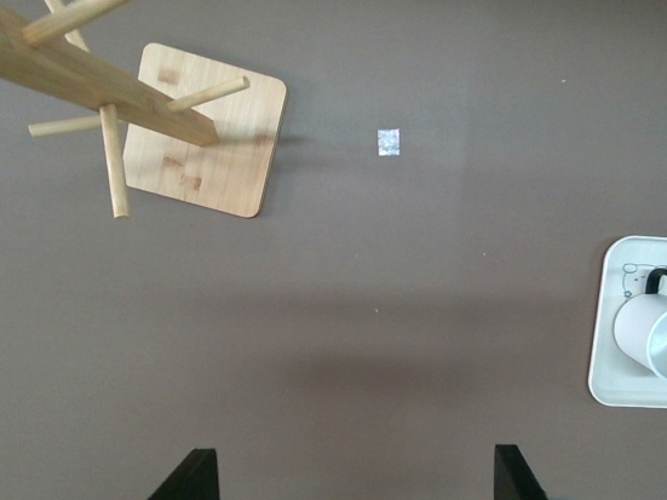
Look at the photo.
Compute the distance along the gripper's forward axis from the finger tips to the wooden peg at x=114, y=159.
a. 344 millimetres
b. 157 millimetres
b.
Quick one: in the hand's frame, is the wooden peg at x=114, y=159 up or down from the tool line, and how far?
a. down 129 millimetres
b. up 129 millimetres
b.
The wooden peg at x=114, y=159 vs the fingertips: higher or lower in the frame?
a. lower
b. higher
b.
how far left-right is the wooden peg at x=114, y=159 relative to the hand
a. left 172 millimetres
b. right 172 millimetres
a.
